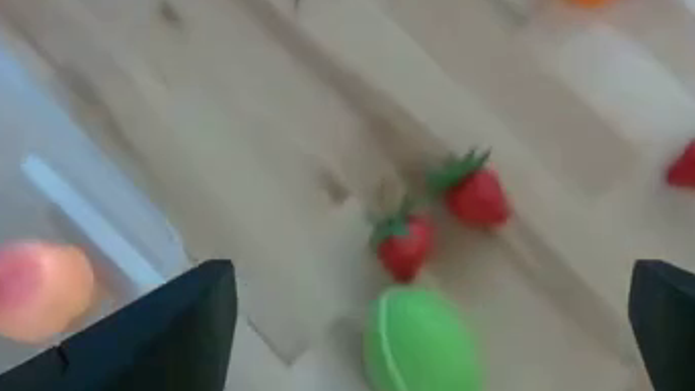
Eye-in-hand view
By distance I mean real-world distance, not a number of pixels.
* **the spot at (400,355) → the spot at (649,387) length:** 136 mm.
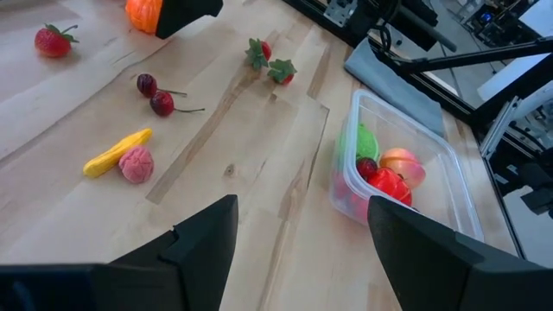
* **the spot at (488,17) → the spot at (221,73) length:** 5337 mm.
